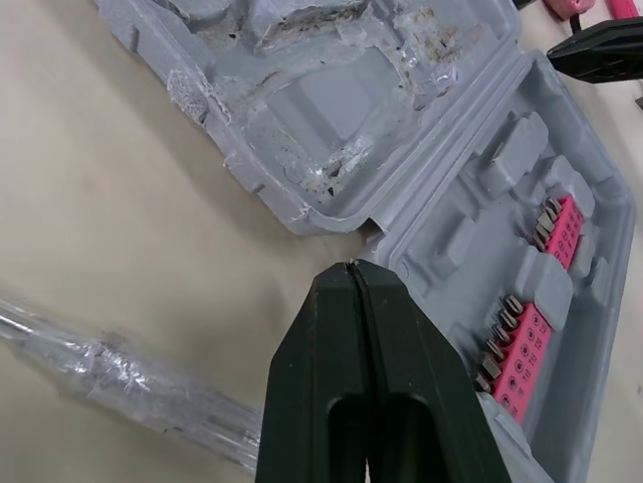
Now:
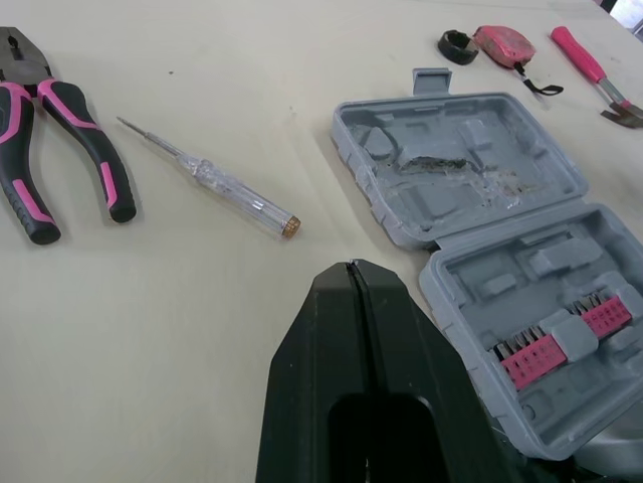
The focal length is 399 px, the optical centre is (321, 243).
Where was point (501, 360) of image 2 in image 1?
moved
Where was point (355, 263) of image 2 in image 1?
on the gripper
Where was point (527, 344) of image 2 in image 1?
moved
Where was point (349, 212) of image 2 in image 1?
hidden
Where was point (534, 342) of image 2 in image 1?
moved
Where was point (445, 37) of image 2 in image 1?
out of view
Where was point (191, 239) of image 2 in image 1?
out of view
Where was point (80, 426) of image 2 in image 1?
out of view
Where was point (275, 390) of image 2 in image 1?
on the gripper
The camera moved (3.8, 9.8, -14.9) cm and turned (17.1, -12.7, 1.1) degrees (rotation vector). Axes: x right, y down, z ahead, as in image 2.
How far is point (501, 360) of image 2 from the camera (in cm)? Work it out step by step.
Same point in image 1: it moved, so can't triangulate
Depth ≈ 21.9 cm
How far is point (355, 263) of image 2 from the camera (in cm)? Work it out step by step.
Same point in image 1: it moves with the camera, so can't triangulate
Depth ≈ 9.4 cm
